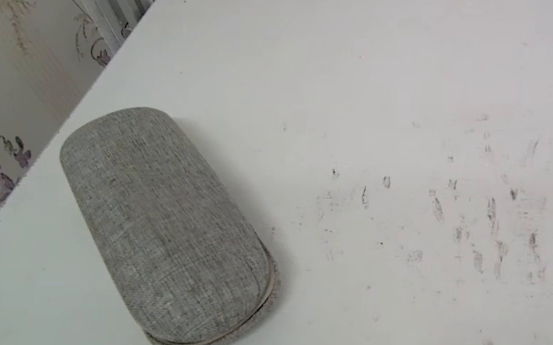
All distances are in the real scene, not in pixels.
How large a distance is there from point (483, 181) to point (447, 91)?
7.6 centimetres

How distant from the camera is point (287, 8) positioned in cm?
41.5

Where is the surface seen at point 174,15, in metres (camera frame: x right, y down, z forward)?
(-0.078, -0.120, 0.461)

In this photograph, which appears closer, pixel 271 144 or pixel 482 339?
pixel 482 339

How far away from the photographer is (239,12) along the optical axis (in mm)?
432

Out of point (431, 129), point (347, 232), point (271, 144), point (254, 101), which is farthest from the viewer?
point (254, 101)

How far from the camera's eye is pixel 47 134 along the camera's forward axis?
44.5cm

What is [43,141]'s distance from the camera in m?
0.441

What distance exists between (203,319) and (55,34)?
0.343 meters

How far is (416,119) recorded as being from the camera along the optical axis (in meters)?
0.271

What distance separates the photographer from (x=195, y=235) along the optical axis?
0.218m

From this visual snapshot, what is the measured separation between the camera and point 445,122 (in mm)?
261

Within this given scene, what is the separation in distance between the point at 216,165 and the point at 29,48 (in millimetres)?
223

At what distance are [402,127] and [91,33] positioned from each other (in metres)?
0.327

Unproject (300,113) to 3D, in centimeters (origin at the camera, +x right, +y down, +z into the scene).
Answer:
(1.8, -3.2, 30.6)

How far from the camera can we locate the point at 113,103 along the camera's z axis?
15.09 inches

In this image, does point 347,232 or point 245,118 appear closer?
point 347,232

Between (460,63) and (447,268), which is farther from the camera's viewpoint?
(460,63)

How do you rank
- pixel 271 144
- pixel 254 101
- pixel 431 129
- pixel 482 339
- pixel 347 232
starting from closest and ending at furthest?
pixel 482 339 < pixel 347 232 < pixel 431 129 < pixel 271 144 < pixel 254 101

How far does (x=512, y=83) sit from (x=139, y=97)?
25.5 centimetres

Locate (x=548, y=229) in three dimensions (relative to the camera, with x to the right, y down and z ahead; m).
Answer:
(0.121, 0.022, 0.191)

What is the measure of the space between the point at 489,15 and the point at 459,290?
0.216 metres

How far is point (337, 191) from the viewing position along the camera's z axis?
24.9 cm
